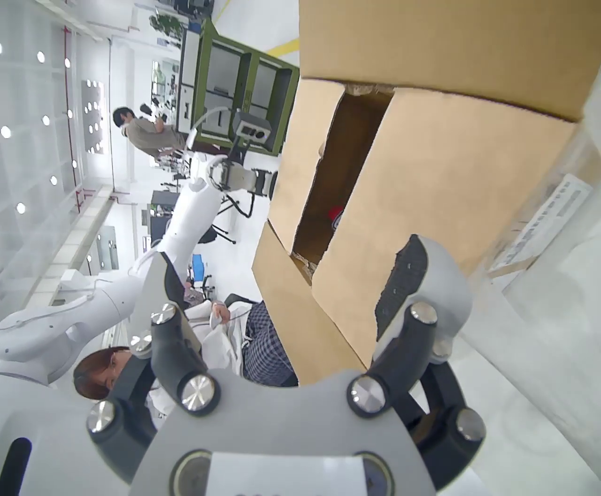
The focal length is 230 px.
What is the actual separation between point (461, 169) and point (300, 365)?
11.92 inches

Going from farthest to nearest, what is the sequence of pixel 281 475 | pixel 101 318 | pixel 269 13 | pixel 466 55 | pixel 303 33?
1. pixel 269 13
2. pixel 101 318
3. pixel 303 33
4. pixel 466 55
5. pixel 281 475

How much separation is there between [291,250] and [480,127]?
0.883ft

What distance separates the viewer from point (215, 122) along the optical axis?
5.412 feet

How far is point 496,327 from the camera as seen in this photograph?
257 millimetres

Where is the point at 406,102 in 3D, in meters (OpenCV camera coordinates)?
(0.090, -0.107, 0.170)

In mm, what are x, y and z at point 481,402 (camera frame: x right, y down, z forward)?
(236, 205, 251)

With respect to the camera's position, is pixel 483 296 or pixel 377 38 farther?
pixel 483 296

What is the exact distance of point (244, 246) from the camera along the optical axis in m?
2.674

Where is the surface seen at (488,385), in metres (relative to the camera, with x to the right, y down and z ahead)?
(0.240, 0.181, 0.249)

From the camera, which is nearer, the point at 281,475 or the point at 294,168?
the point at 281,475

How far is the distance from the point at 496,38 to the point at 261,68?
1.688m

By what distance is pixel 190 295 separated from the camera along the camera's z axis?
12.296 feet

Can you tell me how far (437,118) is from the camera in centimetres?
15.2

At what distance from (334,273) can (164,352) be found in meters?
0.207

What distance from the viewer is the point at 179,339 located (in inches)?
2.90

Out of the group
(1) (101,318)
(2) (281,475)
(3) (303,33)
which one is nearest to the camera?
(2) (281,475)

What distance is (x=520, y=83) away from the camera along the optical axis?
105 mm

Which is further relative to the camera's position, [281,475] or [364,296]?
[364,296]

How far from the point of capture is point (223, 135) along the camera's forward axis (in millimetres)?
1704

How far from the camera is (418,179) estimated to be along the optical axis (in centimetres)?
16.7

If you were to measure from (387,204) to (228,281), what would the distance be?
3.172 metres

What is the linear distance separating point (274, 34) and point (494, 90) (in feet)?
8.963
